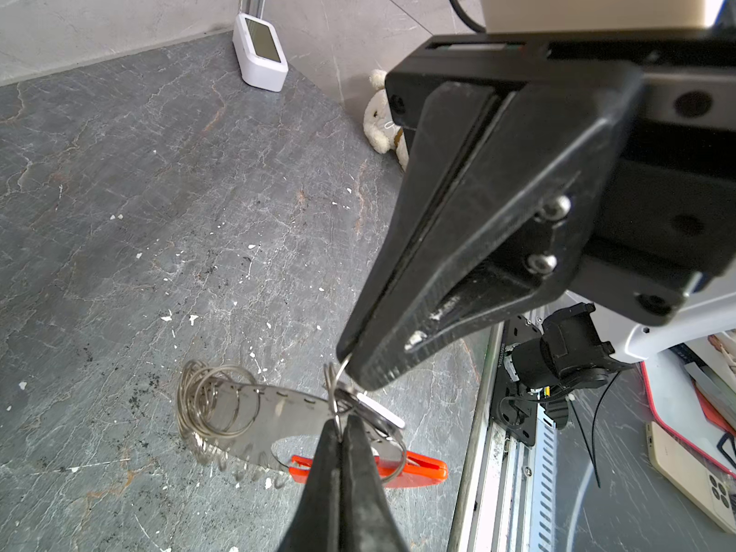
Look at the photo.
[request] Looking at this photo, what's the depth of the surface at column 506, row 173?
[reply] Roughly 71 millimeters.
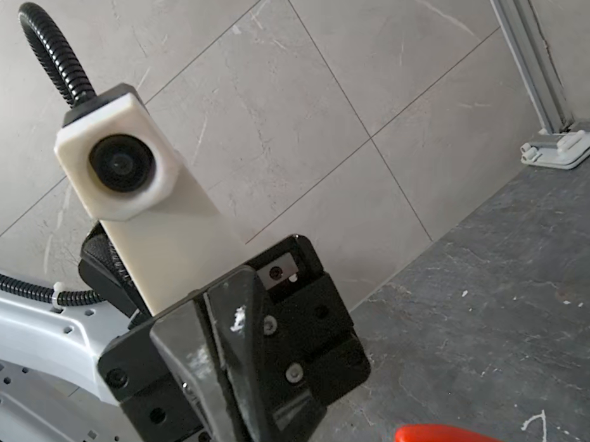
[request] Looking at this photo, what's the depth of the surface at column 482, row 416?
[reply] Roughly 395 millimeters.
